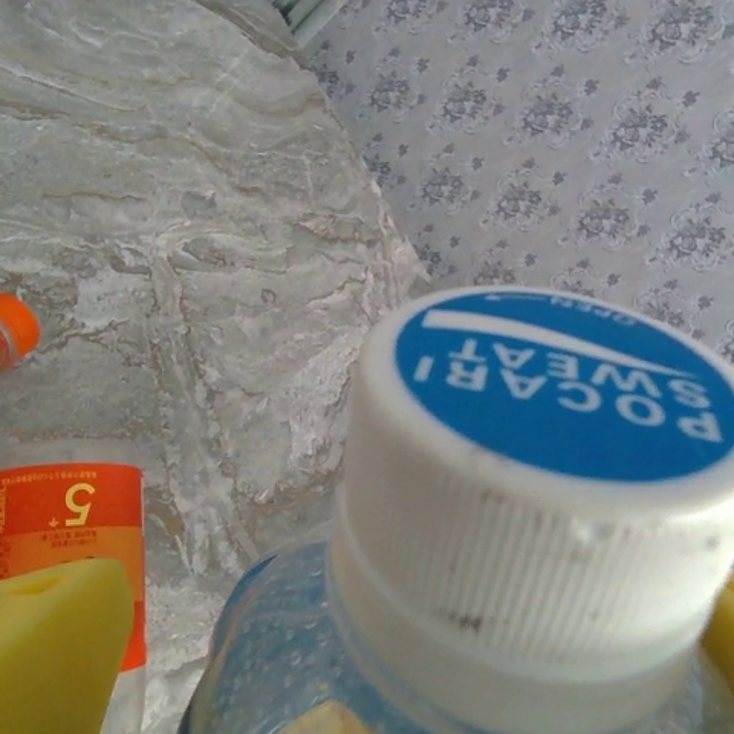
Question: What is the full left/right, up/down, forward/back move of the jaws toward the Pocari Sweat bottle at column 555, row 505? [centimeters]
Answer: The Pocari Sweat bottle at column 555, row 505 is 1.3 centimetres to the right, 4.2 centimetres up and 3.1 centimetres back.

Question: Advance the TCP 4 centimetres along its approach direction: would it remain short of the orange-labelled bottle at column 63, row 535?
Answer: Yes

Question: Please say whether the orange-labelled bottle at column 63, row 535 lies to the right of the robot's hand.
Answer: No

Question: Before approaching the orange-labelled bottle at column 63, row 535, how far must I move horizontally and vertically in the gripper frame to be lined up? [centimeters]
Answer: To center the orange-labelled bottle at column 63, row 535 on the tool axis, the gripper moves 11.4 centimetres to the left and 7.3 centimetres down.

